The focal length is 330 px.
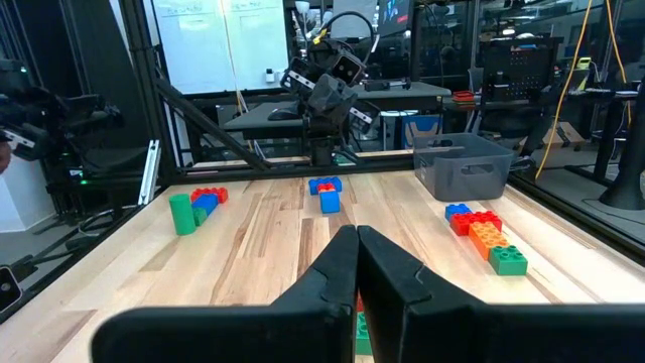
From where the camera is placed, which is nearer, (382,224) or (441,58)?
(382,224)

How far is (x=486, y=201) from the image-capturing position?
584mm

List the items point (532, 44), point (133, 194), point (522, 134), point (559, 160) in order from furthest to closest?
point (559, 160) → point (522, 134) → point (532, 44) → point (133, 194)

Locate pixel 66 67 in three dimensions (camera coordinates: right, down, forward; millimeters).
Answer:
(-1647, -724, 2031)

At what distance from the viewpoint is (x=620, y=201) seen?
2382mm

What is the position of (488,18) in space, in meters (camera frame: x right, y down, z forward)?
(1.641, -1.693, 3.356)

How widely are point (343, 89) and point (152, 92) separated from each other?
41.1cm

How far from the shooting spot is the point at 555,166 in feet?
10.808

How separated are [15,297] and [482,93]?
249.3 centimetres

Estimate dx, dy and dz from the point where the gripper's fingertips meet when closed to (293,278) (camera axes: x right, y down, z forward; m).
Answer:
(-0.053, 0.098, 0.290)

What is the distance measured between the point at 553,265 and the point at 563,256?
1.18 inches

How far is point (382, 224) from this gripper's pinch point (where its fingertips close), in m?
0.423

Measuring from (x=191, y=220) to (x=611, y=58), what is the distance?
331.3cm

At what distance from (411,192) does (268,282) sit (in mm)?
358

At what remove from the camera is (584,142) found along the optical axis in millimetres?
3555

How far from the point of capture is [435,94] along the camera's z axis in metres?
1.089

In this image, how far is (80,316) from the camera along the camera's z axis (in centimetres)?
35.3

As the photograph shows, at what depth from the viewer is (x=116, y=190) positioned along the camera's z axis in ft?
2.490

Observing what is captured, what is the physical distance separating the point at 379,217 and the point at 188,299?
309mm

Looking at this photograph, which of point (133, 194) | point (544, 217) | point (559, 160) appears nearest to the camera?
point (544, 217)

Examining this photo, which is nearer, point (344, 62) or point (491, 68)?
point (344, 62)

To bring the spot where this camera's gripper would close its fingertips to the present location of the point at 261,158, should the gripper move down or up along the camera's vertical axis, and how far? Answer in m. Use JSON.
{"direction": "up", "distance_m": 0.074}

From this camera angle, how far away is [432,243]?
46.2 centimetres

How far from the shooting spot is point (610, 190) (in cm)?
244.6

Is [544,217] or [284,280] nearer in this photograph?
[284,280]

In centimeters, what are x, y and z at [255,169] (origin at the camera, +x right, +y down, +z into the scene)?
(-17.3, -3.1, 77.3)

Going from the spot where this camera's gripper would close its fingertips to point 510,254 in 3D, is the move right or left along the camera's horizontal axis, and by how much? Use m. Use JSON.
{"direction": "right", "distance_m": 0.205}
